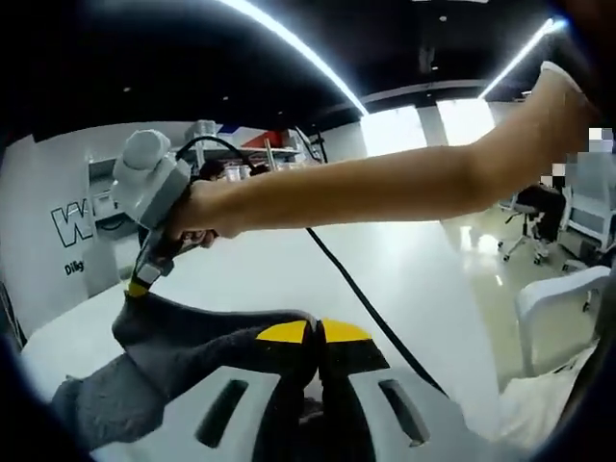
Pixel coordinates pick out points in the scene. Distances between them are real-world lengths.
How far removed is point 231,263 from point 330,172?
492 mm

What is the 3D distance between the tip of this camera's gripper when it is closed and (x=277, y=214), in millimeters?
73

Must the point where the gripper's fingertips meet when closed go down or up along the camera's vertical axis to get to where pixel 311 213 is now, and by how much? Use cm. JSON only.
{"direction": "up", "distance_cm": 6.4}

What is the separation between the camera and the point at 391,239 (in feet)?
1.448

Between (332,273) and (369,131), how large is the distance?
5.287 metres

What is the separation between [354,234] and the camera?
0.556 metres

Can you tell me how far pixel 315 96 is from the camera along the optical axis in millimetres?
3438

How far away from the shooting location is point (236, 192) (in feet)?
0.490

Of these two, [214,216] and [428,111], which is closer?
[214,216]

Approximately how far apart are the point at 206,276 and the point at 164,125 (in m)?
3.043

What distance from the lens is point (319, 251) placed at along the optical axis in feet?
1.580

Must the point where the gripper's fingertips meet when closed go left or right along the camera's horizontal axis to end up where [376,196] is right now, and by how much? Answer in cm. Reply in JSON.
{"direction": "right", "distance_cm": 5.1}

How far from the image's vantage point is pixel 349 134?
4.920m

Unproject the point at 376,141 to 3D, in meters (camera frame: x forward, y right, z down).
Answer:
(4.663, 1.657, -2.290)

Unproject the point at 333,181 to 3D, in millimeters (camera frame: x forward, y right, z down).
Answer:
(145, 16, -36)

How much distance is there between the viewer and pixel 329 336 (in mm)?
91

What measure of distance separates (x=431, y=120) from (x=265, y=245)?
5.214 meters

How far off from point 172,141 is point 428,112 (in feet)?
17.753

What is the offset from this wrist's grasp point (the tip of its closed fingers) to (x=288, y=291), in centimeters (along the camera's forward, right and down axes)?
(19.2, -3.5, 4.6)

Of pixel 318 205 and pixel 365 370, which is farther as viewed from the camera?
pixel 318 205

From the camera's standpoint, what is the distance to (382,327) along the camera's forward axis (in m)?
0.183

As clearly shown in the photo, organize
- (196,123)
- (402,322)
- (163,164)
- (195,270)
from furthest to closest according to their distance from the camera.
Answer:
(196,123)
(195,270)
(402,322)
(163,164)

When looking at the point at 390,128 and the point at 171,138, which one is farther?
the point at 390,128

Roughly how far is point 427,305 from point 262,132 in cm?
466.7

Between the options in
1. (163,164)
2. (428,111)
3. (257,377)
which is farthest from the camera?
(428,111)

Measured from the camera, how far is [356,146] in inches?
194.13

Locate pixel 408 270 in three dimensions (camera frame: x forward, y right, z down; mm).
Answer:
(282, 147, 60)
